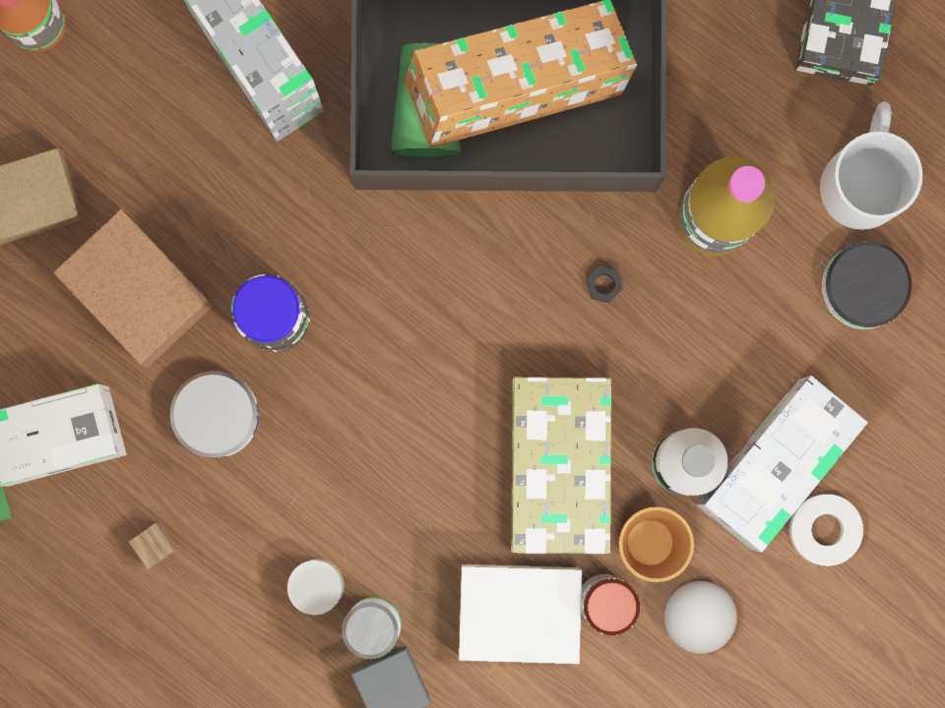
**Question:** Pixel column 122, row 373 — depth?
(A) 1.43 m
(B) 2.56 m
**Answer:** B

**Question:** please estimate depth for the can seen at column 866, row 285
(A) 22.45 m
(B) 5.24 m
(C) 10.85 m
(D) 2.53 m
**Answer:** D

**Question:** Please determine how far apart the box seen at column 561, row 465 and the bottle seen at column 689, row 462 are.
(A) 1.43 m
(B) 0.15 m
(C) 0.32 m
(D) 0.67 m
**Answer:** B

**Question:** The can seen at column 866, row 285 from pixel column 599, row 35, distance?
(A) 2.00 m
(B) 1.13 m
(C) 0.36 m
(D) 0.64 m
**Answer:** C

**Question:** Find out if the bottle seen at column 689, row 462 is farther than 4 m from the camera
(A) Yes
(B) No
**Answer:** B

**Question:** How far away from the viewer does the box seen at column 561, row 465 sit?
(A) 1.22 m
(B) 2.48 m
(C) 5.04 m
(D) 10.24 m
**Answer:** B

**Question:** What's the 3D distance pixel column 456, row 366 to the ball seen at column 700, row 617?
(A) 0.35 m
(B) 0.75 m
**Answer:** A

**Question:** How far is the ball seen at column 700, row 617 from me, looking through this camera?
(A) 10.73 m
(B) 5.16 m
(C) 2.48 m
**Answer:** C

